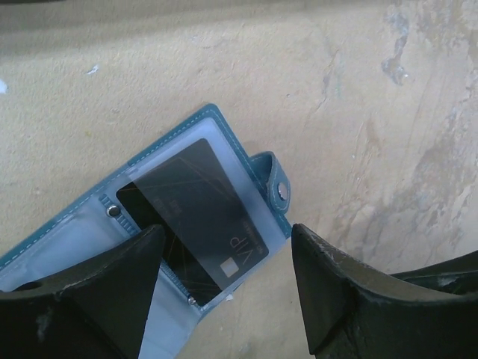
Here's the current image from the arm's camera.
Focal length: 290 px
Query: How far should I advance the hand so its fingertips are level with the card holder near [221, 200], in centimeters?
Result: 2.2 centimeters
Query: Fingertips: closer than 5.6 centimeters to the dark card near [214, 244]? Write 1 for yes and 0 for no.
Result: 1
